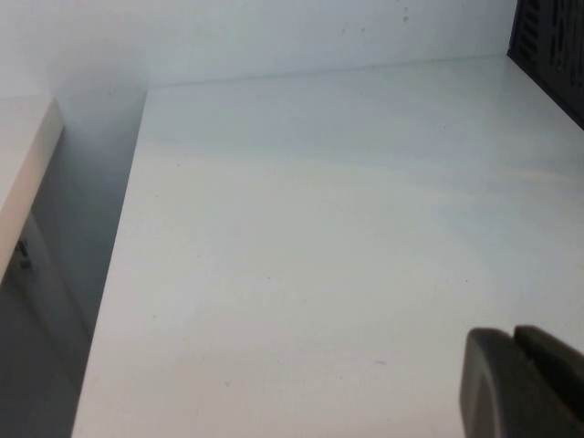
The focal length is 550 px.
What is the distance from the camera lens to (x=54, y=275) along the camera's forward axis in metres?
0.66

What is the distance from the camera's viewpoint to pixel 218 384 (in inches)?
11.20

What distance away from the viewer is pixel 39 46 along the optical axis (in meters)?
0.53

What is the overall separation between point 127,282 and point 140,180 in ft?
0.38

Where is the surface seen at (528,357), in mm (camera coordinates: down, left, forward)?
(22, -41, 95)

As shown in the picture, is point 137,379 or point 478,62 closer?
point 137,379

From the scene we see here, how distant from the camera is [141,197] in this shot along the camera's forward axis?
417 mm

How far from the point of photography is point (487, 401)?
93mm

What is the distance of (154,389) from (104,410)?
0.03 meters

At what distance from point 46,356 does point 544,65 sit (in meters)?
0.65

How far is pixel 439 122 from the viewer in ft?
1.60

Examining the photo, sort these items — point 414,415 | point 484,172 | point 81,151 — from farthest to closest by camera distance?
point 81,151 → point 484,172 → point 414,415

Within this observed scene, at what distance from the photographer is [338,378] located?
285 millimetres

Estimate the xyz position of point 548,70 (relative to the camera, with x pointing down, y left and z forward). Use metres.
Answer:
(-0.143, -0.239, 0.510)

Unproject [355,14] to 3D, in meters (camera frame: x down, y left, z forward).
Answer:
(-0.208, -0.066, 0.543)

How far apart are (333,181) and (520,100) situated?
215 millimetres

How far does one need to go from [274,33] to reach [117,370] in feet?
1.23

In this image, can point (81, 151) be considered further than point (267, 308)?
Yes

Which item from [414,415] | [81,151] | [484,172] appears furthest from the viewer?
[81,151]

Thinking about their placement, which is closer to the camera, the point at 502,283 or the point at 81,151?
the point at 502,283

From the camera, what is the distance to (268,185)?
42.3 cm

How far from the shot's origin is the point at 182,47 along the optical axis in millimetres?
544

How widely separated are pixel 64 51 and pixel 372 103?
29.9cm
